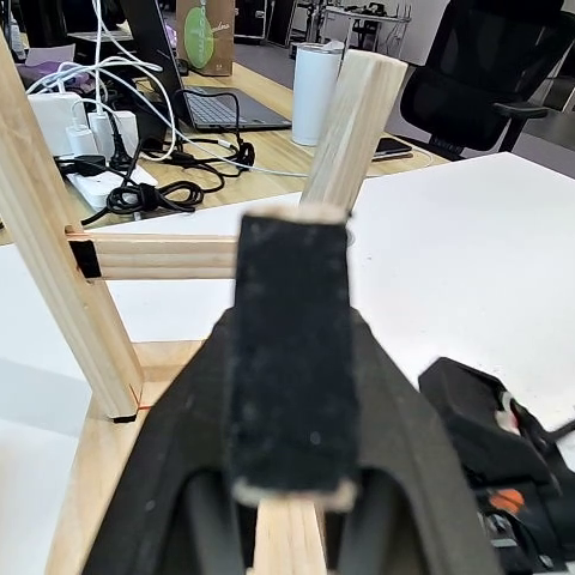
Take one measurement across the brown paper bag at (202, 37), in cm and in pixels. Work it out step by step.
Real size ≈ 18.2 cm
Edge pixels: (177, 37), (232, 37)
Size in pixels = 232 − 177 = 55 px
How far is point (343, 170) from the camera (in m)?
0.136
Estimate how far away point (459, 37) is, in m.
1.506
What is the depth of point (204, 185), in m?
0.581
